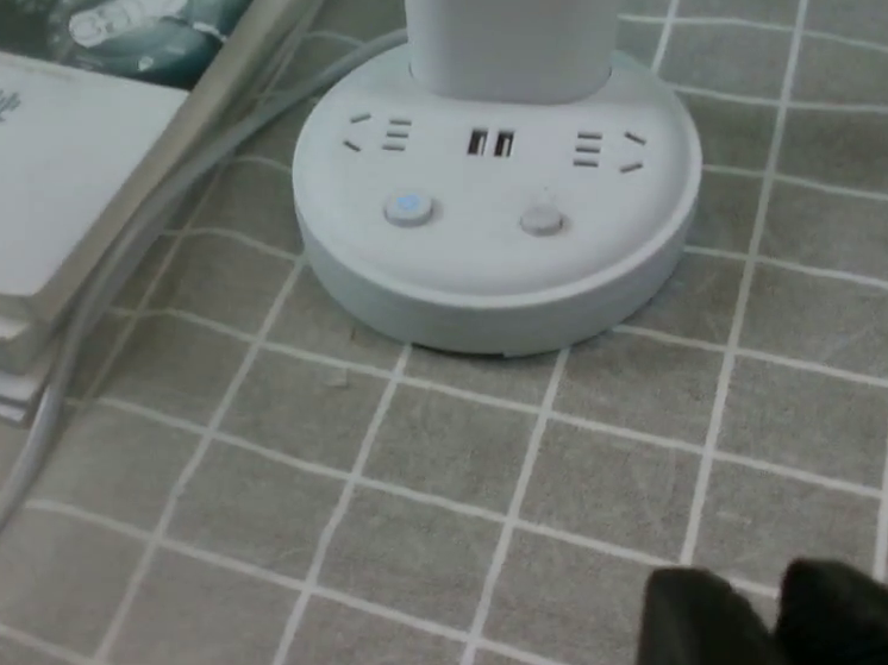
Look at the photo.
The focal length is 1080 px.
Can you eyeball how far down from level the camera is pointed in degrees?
53
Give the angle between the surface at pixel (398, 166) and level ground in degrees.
1
